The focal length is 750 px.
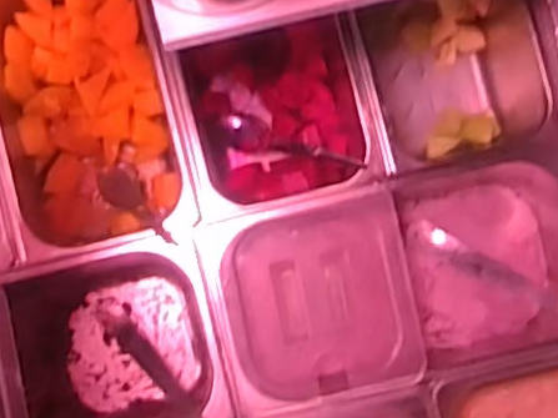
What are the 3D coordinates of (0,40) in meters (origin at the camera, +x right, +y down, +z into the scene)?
(-0.259, -0.156, 0.689)

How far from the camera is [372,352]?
66.5 cm

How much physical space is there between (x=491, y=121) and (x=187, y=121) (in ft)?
0.947

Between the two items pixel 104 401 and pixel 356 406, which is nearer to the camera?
pixel 356 406

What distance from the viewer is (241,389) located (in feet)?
2.074

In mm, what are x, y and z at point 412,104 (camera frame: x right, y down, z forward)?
(132, -103, 756)

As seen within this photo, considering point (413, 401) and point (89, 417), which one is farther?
point (89, 417)

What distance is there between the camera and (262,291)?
0.645 m

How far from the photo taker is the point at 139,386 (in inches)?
28.42

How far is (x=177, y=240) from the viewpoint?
25.39 inches

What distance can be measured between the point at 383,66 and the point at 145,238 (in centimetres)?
29.8

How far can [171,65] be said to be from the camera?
0.647 m

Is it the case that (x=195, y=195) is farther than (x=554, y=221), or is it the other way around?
(x=554, y=221)

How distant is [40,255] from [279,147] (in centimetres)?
24.8

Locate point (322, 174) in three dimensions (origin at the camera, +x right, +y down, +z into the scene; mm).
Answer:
(41, -33, 715)

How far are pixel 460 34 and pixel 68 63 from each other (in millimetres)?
375

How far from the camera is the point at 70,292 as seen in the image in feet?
2.327

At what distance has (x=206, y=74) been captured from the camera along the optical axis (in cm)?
74.8

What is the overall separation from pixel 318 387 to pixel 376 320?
0.263 ft

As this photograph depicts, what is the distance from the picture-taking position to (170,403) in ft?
2.152

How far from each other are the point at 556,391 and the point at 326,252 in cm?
25.3
